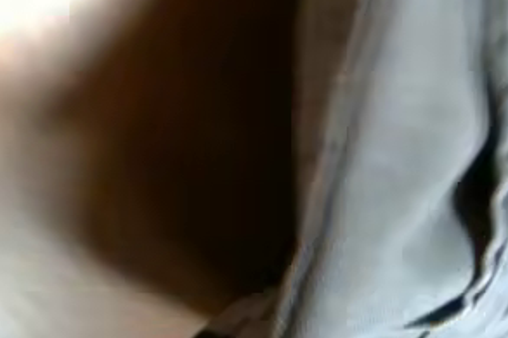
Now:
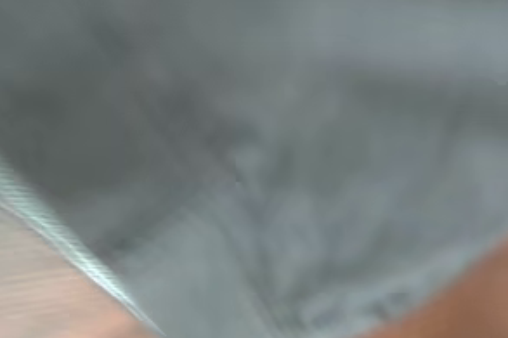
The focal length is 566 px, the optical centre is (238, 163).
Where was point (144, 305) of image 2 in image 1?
out of view
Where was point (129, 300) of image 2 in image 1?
out of view
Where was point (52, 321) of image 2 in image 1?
out of view
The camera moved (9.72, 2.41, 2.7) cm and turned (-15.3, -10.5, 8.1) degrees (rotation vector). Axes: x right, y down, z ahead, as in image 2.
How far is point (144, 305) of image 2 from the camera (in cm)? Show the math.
Same point in image 1: out of view, so can't triangulate
Depth ~ 20.6 cm
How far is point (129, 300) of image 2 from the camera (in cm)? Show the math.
Same point in image 1: out of view, so can't triangulate
Depth ~ 20.1 cm
